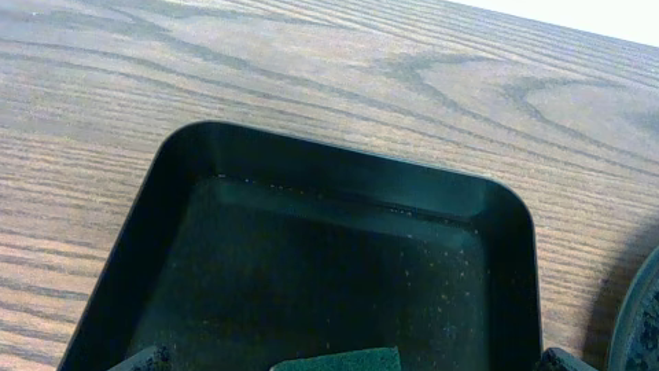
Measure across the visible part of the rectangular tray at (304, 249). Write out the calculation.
Real size ≈ 19.6 cm
Opposite edges: (95, 291), (536, 291)
Size in pixels = 536 - 95 = 441 px
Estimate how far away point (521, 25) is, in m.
0.389
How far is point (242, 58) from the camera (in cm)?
31.5
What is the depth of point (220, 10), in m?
0.338
